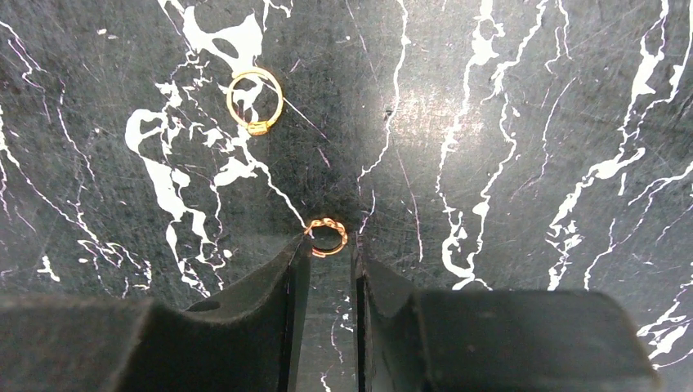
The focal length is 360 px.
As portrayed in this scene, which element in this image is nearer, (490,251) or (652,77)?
(652,77)

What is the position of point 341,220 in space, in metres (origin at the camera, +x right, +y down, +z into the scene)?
(-0.003, 0.010, 0.165)

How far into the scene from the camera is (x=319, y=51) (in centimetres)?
12.9

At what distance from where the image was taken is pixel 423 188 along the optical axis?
158 mm

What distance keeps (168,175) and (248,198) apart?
3.5 cm

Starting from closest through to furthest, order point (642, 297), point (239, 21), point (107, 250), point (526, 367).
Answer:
point (526, 367) < point (239, 21) < point (107, 250) < point (642, 297)

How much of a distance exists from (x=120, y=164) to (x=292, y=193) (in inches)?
2.90

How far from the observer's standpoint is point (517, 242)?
0.571ft

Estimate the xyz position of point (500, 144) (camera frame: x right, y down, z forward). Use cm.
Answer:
(6.5, -2.3, 14.9)

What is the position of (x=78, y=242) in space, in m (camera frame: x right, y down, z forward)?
(-0.129, 0.021, 0.169)

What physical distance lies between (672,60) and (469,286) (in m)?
0.127

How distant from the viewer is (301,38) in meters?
0.127

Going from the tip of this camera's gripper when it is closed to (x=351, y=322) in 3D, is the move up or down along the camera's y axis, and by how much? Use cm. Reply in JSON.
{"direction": "down", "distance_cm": 5.2}

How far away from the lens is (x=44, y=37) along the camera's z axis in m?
0.125

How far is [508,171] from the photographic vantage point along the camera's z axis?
0.155 metres

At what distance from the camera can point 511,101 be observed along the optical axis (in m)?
0.140

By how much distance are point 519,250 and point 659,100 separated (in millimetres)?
84

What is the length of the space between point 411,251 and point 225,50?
0.120 meters

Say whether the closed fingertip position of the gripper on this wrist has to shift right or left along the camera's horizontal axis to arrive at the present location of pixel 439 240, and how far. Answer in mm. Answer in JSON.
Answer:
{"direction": "right", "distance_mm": 53}

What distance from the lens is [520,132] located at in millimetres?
146

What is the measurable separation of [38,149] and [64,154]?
0.010m

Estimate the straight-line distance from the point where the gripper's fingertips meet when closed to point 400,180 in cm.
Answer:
4.1

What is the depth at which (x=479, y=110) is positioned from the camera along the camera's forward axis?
0.141 meters

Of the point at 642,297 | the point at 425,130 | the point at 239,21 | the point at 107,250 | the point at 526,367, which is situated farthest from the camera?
the point at 642,297

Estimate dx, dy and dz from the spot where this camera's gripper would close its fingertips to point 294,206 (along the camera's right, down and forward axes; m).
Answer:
(-0.016, -0.015, 0.012)

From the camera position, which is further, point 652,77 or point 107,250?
point 107,250
